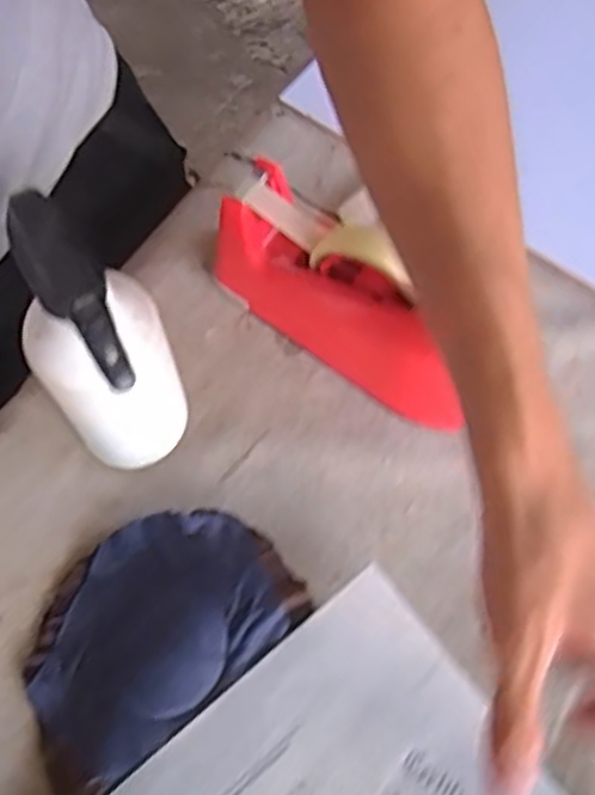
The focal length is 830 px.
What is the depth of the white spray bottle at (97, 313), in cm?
43.5
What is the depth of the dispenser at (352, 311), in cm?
52.4
